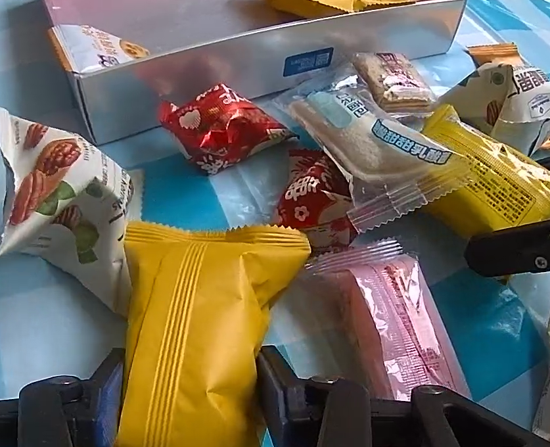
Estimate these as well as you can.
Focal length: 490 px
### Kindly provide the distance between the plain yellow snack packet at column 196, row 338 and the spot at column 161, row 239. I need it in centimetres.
4.5

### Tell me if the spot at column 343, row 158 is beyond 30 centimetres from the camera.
No

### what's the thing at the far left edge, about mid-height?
white packet with nut pictures

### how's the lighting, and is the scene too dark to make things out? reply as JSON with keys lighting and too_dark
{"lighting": "bright enough, with glare on the shiny wrappers", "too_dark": false}

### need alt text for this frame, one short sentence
Assorted wrapped snack packets lie on a blue surface next to an open box, with black gripper parts at the edge.

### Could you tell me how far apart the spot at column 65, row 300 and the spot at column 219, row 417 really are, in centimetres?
10.4

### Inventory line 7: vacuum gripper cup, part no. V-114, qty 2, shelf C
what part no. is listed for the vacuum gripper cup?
The part number listed is V-114.

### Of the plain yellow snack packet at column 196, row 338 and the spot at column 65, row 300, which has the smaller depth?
plain yellow snack packet at column 196, row 338

